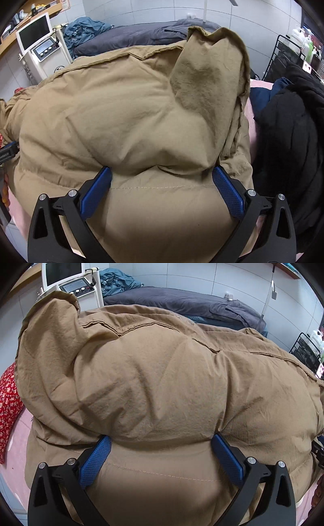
I want to know how far the spot at pixel 165,122 is from the camera. Use a full sentence.
From the viewpoint of this photo, the spot at pixel 165,122 is 9.8 cm away.
How far do you reckon the spot at pixel 122,35 is from the spot at pixel 117,204? Use a full sentence.
Going straight from the spot at pixel 122,35 to the spot at pixel 117,204 covers 110.1 cm.
Kindly provide the distance between the spot at pixel 172,129 and the spot at pixel 157,219. Use a full sentence.
The distance of the spot at pixel 172,129 from the spot at pixel 157,219 is about 6.9 cm.
I want the one farther from the camera, the spot at pixel 122,35 or the spot at pixel 157,219. Use a full sentence.
When the spot at pixel 122,35 and the spot at pixel 157,219 are compared by camera distance, the farther is the spot at pixel 122,35.
How far does the spot at pixel 108,119 lie from the point of view of this shot? Use a full sentence.
The spot at pixel 108,119 has a depth from the camera of 9.7 cm.
Find the real distance, not the image one, between the spot at pixel 261,89 and the spot at pixel 108,119. Use a full sentence.
Going straight from the spot at pixel 261,89 to the spot at pixel 108,119 covers 31.8 cm.
Looking at this photo, is the spot at pixel 261,89 farther from the camera than the spot at pixel 117,204?
Yes
